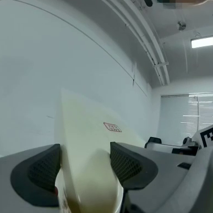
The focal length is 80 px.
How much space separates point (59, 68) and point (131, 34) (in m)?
2.31

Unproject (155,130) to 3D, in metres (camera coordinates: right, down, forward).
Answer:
(1.374, 0.650, 2.225)

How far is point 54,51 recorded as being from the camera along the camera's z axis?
1.909 feet

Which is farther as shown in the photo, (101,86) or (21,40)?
(101,86)

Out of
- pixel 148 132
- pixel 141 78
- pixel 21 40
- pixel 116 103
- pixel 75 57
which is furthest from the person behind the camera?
pixel 148 132

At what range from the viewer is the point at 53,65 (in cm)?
58.7

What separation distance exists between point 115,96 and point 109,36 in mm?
1060

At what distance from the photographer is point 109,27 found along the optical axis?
3.976 ft

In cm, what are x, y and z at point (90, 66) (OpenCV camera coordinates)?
(-16.6, -46.4, 89.7)

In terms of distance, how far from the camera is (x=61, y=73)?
0.65m

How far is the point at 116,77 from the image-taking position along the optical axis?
125.1 cm

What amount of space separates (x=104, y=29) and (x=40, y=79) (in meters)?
1.38

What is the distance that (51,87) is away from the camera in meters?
0.59

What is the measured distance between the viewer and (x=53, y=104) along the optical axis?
61.1 centimetres

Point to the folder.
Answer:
[90,182]

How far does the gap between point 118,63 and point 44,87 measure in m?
1.18

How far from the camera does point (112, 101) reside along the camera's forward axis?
116.2 cm

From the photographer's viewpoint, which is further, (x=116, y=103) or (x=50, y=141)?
(x=116, y=103)
